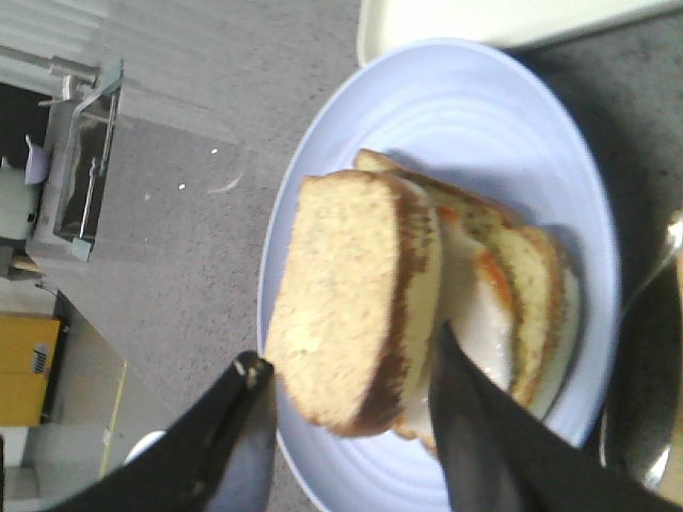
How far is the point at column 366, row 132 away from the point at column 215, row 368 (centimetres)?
24.7cm.
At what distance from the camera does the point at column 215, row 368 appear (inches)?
17.2in.
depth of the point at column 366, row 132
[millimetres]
298mm.
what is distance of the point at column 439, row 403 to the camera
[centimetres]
10.5cm.
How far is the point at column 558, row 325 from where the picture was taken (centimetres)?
18.0cm.
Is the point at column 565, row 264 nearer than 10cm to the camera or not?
No.
